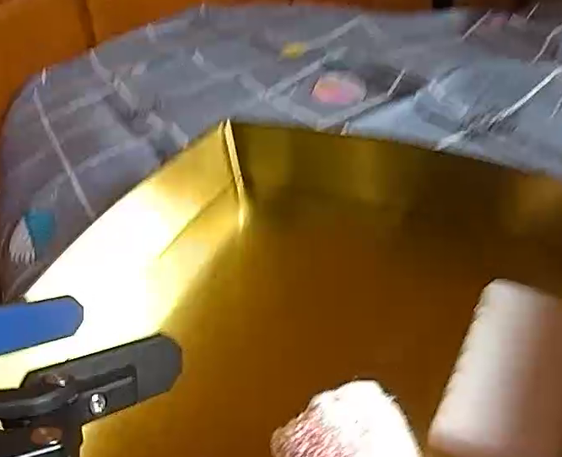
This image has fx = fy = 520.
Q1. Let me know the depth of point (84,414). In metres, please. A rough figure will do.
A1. 0.12 metres

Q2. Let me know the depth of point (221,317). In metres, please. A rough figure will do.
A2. 0.29 metres

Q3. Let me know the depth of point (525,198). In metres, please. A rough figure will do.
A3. 0.28 metres

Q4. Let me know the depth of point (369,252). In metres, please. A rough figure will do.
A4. 0.31 metres

